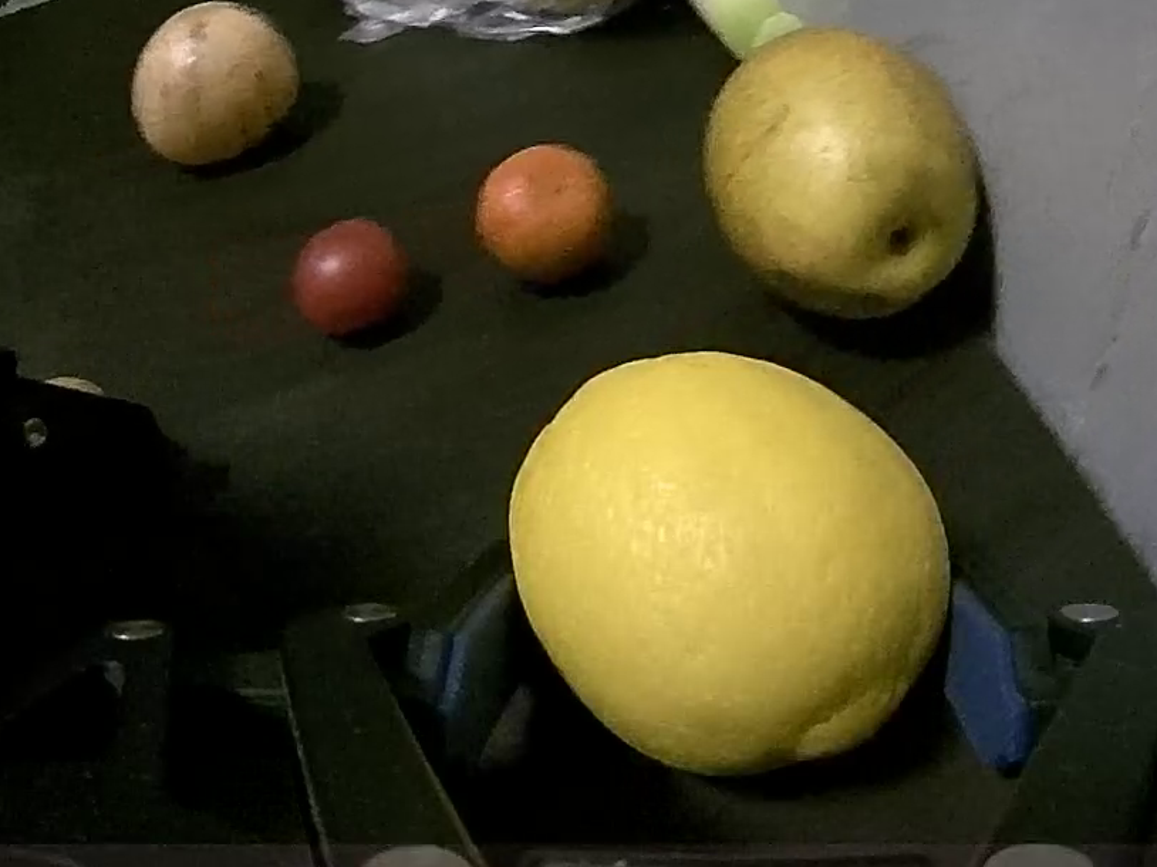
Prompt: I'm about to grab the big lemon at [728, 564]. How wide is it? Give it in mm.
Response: Something like 55 millimeters.

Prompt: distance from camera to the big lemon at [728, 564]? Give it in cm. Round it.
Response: About 11 centimeters from the camera.

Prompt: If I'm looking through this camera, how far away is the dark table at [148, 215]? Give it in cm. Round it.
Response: It's roughly 27 centimeters from the lens.

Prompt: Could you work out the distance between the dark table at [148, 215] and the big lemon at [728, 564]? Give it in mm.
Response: About 236 millimeters apart.

